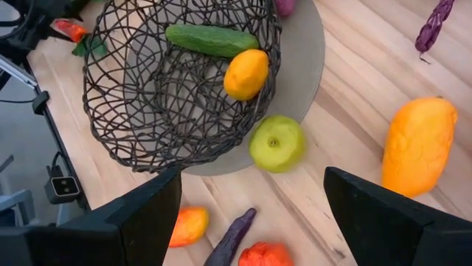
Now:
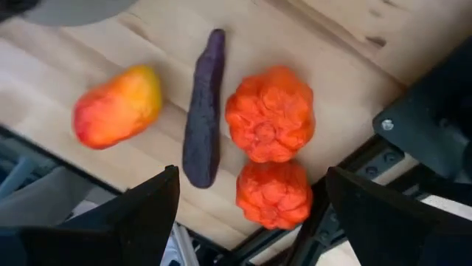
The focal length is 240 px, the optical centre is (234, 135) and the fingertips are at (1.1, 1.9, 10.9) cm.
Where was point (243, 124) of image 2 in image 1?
out of view
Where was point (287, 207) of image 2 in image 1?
out of view
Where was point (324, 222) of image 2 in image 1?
out of view
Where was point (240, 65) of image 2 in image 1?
[258, 232]
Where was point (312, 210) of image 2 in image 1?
out of view
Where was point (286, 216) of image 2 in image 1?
out of view
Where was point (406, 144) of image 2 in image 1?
out of view
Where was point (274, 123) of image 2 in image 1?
out of view
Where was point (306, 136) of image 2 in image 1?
out of view
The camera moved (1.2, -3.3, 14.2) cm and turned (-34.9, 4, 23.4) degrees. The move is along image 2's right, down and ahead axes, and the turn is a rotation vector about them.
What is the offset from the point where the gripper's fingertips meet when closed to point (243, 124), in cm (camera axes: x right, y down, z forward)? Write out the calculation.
Match in image 1: out of view, so can't triangulate
Depth by eye ≈ 18.5 cm
Right of the camera = (x - centre x) · depth / focal length = (243 - 234) · 18.5 / 240 = 0.7 cm
Down from the camera = (y - centre y) · depth / focal length = (124 - 135) · 18.5 / 240 = -0.8 cm
Offset = (right, down, depth) - fingertips = (0.7, -0.8, 18.5) - (1.1, 1.9, 10.9) = (-0.4, -2.7, 7.6) cm
Between the fingers? no
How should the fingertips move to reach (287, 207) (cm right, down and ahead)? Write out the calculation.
Match in image 1: out of view, so can't triangulate
Depth by eye ≈ 21.8 cm
Right of the camera = (x - centre x) · depth / focal length = (287 - 234) · 21.8 / 240 = 4.8 cm
Down from the camera = (y - centre y) · depth / focal length = (207 - 135) · 21.8 / 240 = 6.5 cm
Offset = (right, down, depth) - fingertips = (4.8, 6.5, 21.8) - (1.1, 1.9, 10.9) = (3.7, 4.6, 10.9) cm
Between the fingers? no
